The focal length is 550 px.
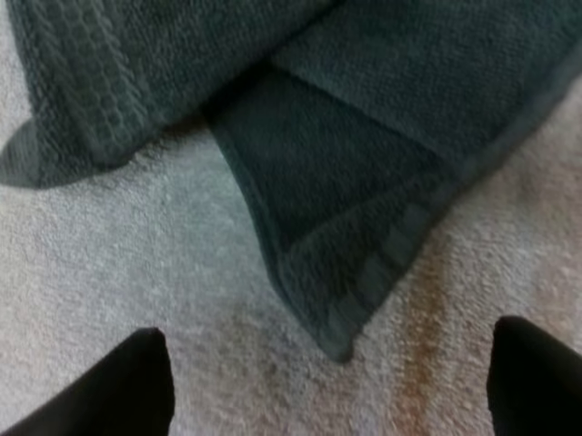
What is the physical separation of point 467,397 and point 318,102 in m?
0.120

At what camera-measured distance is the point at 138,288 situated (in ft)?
0.776

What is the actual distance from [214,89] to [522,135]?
0.353 feet

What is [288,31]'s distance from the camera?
195 mm

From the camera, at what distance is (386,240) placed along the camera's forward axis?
0.200 m

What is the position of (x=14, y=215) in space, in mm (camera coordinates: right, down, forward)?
(-129, -6, 251)

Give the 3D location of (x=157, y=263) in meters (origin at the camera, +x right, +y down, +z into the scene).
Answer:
(-0.060, 0.015, 0.232)

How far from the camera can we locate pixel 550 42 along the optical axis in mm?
179

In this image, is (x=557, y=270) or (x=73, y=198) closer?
(x=557, y=270)

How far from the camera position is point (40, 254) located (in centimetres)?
24.9

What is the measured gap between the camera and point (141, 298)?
9.31 inches

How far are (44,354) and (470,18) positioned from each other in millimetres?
227

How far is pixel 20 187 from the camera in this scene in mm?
245

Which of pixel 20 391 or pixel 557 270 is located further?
pixel 20 391

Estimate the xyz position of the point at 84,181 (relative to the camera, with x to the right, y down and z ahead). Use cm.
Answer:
(-9.3, -2.0, 23.8)

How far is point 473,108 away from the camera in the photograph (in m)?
0.188

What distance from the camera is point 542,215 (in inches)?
7.30

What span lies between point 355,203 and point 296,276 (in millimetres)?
35

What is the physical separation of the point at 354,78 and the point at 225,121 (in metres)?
0.053

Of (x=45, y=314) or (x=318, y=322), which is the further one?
(x=45, y=314)

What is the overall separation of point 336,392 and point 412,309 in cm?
4.6
